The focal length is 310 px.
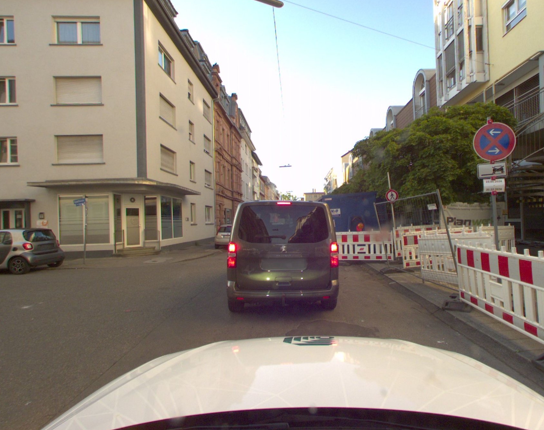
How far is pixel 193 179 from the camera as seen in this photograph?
22.6m

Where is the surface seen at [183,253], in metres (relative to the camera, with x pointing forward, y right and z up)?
(16.71, -4.44, -1.96)

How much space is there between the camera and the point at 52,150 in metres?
15.5

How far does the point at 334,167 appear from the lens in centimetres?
7496

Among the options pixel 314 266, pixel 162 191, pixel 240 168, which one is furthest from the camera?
pixel 240 168

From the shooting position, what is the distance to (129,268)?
1190 centimetres

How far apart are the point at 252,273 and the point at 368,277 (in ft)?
14.5

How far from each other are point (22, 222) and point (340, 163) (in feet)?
185

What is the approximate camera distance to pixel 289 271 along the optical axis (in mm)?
4908

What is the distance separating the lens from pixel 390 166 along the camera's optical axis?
10.6m

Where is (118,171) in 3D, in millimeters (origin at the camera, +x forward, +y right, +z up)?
(15261, -6955, 1981)

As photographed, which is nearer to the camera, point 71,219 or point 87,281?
point 87,281

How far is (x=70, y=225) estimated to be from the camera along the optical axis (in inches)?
608

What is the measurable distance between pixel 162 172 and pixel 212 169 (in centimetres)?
988

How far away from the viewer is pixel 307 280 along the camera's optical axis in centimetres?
483

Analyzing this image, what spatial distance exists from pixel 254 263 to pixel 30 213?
14973 millimetres

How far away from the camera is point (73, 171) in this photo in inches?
607

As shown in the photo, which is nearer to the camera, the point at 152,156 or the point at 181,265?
the point at 181,265

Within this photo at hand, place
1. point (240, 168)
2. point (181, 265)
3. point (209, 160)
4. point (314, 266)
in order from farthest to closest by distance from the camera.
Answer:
point (240, 168), point (209, 160), point (181, 265), point (314, 266)

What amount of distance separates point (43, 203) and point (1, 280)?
637cm

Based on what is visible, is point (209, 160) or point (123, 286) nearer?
point (123, 286)

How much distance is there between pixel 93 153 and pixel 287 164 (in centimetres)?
2039

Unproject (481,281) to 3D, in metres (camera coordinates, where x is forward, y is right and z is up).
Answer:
(4.13, 3.00, -0.94)
